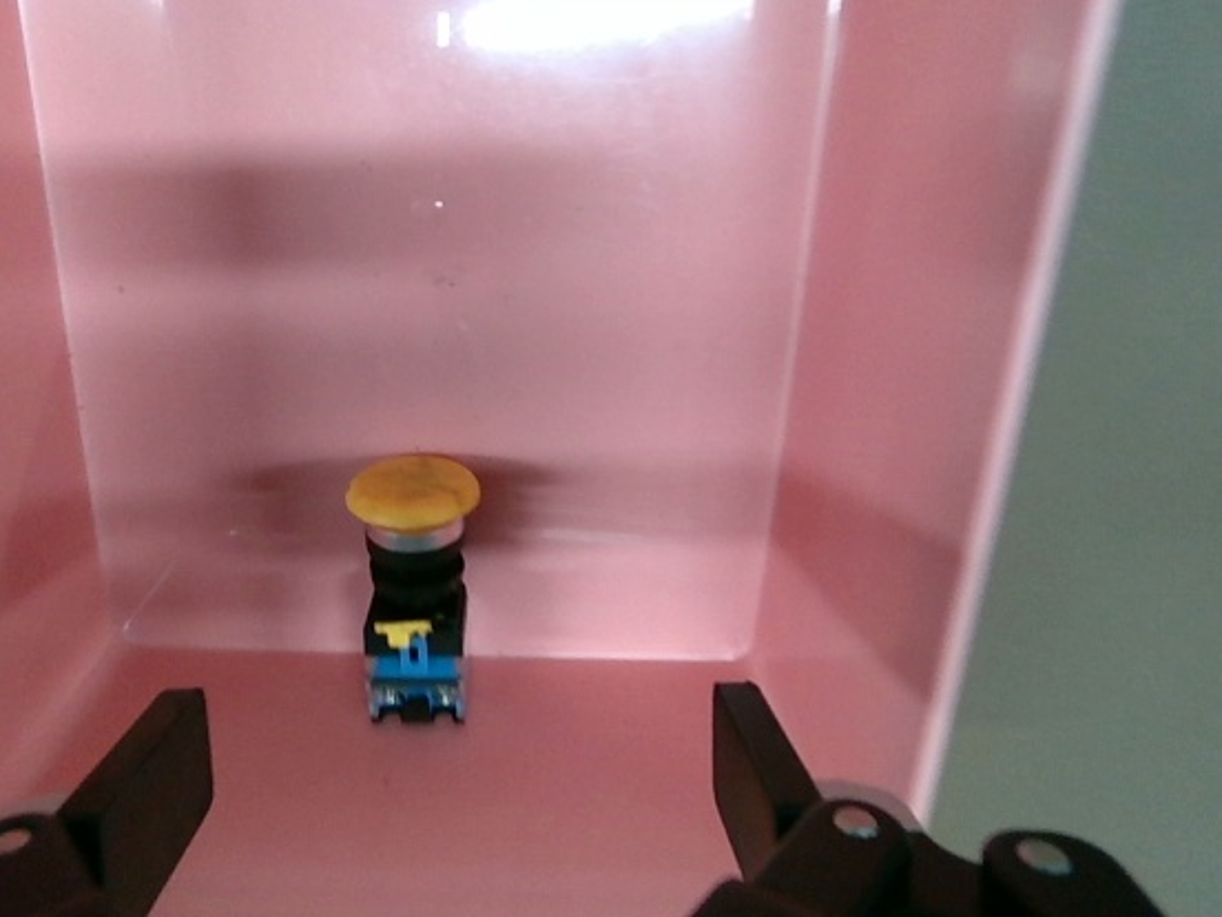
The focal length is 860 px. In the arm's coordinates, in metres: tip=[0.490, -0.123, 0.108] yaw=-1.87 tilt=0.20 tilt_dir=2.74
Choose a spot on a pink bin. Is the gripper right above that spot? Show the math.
Pink bin: pixel (634, 184)
Going straight down, the gripper lands at: (487, 470)
Gap right in the image: about 0.043 m
Gap up in the image: about 0.088 m
Image right, in the arm's axes = (cos(yaw), sin(yaw)) = (cos(-1.87), sin(-1.87)) = (-0.295, -0.956)
Image up, in the arm's axes = (-sin(yaw), cos(yaw)) = (0.956, -0.295)
Move = gap right * image right + gap up * image up = 0.043 * (-0.295, -0.956) + 0.088 * (0.956, -0.295) = (0.071, -0.067) m
New position = tip + move = (0.490, -0.123) + (0.071, -0.067) = (0.561, -0.190) m
Distance to move = sqrt(0.071^2 + (-0.067)^2) = 0.098 m
Lined up (within 0.02 m)? 0.098 >= 0.02, so no
